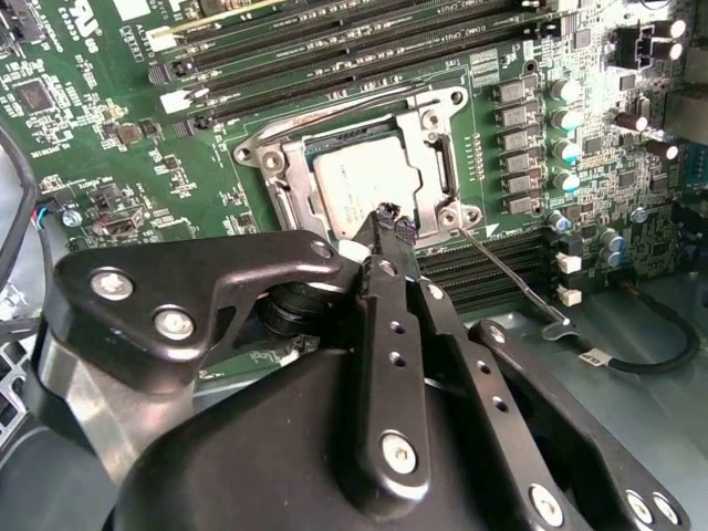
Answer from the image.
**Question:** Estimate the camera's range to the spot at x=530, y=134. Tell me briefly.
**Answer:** Roughly 19.3 cm.

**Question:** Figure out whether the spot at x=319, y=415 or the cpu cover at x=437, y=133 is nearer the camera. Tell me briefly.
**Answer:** The spot at x=319, y=415 sits closer.

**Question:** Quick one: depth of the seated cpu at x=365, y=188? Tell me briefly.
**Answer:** Somewhere near 19.4 cm.

